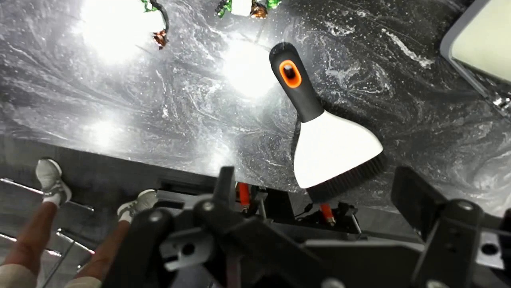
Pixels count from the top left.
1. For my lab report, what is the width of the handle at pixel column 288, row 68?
Looks like 3.6 centimeters.
